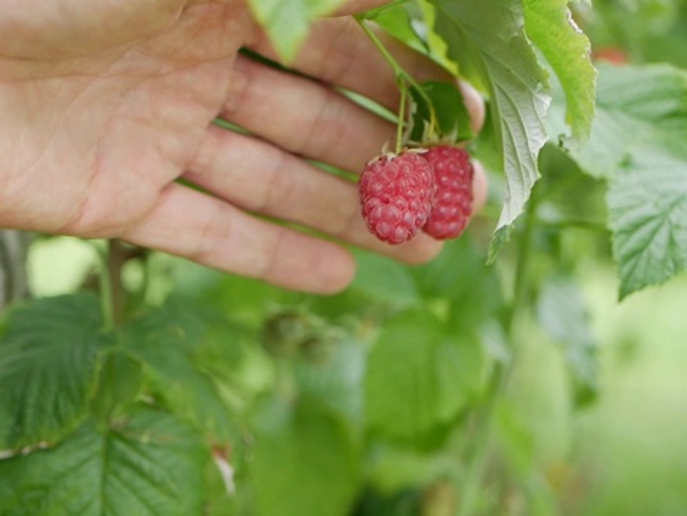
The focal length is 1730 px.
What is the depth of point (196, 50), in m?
0.41
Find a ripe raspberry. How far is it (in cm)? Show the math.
Location: (450, 191)
Edge pixels: (447, 238), (451, 146)
Apparent size = sqrt((451 - 447)^2 + (238 - 146)^2) = 92 px
True size: about 2.1 cm
Depth = focal length * true size / apparent size = 1730 * 2.1 / 92 = 39.5 cm
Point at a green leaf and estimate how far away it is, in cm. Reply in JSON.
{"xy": [26, 383], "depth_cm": 42.9}
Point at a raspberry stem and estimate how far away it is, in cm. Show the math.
Location: (400, 78)
Edge pixels: (357, 15), (435, 129)
Apparent size = sqrt((435 - 357)^2 + (129 - 15)^2) = 138 px
True size: about 3.2 cm
Depth = focal length * true size / apparent size = 1730 * 3.2 / 138 = 40.1 cm
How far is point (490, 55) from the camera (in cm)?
36.5
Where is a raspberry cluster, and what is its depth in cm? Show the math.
Location: (418, 194)
Edge pixels: (362, 207), (473, 178)
Apparent size = sqrt((473 - 362)^2 + (207 - 178)^2) = 115 px
True size: about 2.5 cm
Depth = focal length * true size / apparent size = 1730 * 2.5 / 115 = 37.6 cm
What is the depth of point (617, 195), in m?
0.40
